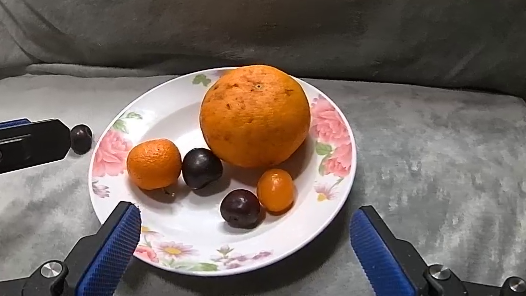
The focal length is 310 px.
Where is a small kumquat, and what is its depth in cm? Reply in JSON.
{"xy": [277, 190], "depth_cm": 17.7}
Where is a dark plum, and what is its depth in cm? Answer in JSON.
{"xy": [81, 138], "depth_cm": 24.2}
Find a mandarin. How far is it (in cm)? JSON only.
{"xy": [154, 163], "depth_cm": 18.6}
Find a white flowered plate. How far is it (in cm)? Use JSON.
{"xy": [190, 109], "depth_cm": 25.4}
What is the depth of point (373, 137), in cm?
22.8
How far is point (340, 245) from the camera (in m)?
0.17
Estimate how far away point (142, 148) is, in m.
0.19
